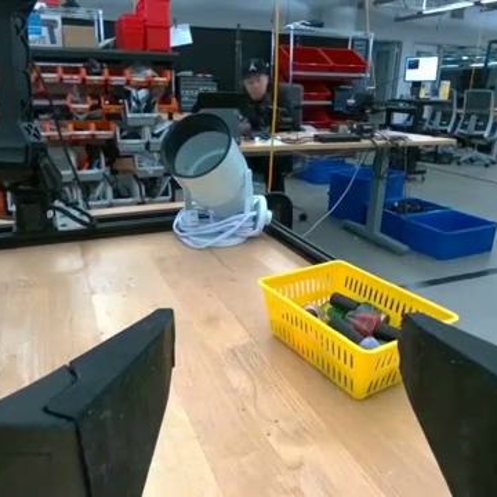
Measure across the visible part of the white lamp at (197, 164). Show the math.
True span ≈ 20.0 cm
Edges: (179, 121), (232, 244)
Apparent span = √((232 − 179)² + (244 − 121)²) = 134 px
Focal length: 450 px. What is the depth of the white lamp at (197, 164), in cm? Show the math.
Distance = focal length × true span / apparent span = 450 × 20.0 / 134 = 67.2 cm
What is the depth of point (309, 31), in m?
4.628
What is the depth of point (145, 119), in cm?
215.4
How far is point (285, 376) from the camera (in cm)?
38.9
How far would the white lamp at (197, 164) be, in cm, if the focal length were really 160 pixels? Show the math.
Distance = focal length × true span / apparent span = 160 × 20.0 / 134 = 23.9 cm
